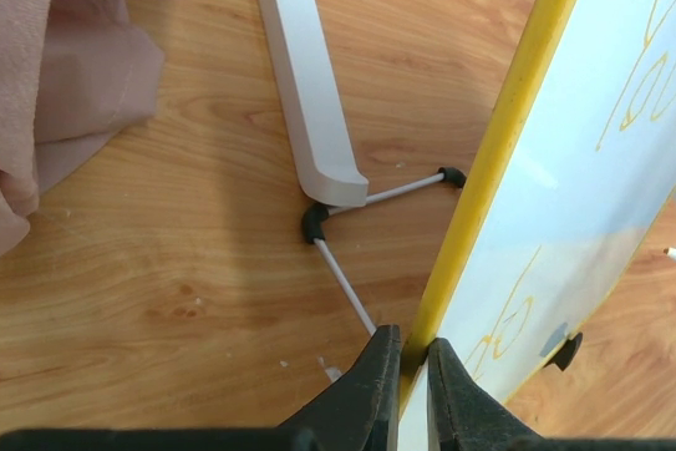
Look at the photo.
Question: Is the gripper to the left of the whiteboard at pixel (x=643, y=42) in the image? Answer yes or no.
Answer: Yes.

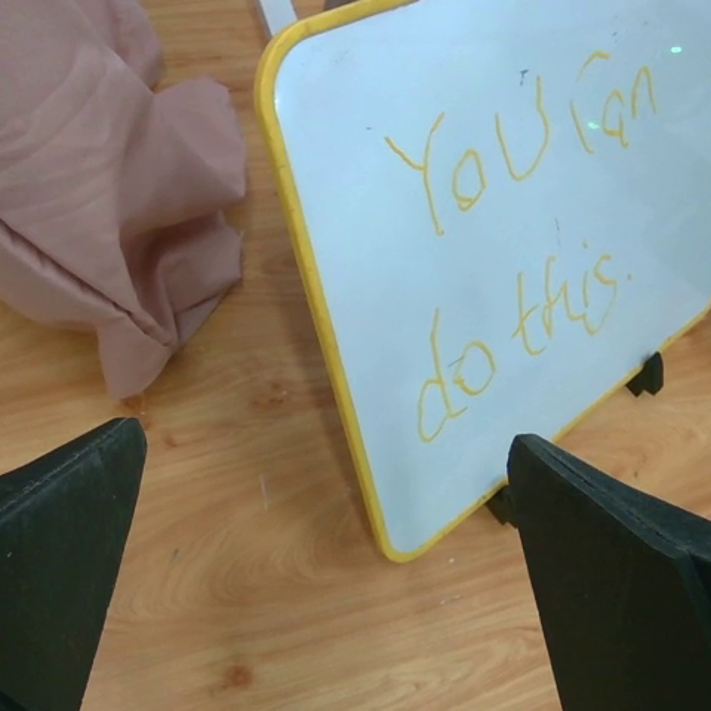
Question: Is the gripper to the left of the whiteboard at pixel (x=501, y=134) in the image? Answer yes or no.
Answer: Yes.

